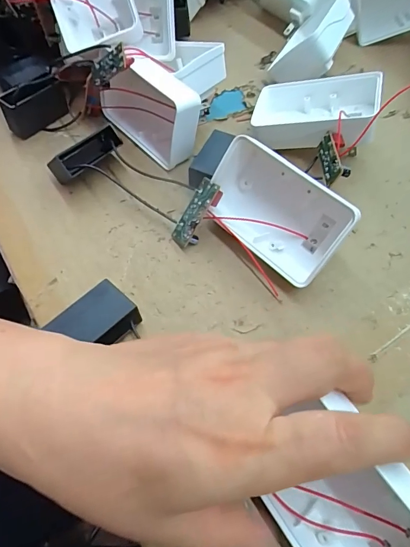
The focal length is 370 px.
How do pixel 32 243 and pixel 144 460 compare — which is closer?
pixel 144 460

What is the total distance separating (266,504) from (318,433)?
0.06 metres

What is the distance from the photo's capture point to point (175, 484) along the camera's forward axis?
0.12 m

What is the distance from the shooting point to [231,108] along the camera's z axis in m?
0.33

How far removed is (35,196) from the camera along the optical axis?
26.9 cm

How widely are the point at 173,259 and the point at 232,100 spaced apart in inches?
6.99

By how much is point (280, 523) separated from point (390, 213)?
0.21m

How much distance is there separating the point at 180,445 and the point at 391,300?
172 mm

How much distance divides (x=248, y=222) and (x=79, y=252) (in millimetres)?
112

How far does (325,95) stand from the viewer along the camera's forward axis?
29.7cm

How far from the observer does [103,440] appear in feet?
0.41

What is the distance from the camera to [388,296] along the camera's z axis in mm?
237

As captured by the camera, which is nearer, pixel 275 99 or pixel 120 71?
pixel 120 71

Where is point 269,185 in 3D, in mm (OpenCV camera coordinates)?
(43, -59, 248)

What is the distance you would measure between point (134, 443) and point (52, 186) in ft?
0.69

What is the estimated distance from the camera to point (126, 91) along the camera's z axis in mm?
272

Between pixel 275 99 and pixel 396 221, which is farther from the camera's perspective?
pixel 275 99

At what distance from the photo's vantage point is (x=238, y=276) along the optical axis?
9.54 inches

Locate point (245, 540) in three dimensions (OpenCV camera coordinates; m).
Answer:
(0.016, 0.108, 0.151)

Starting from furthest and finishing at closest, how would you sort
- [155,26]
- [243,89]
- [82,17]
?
[243,89]
[155,26]
[82,17]

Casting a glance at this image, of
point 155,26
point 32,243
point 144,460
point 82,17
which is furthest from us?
point 155,26

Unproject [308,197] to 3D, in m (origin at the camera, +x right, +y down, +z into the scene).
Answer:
(0.066, -0.049, 0.237)

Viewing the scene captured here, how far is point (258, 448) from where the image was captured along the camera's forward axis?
0.12 meters
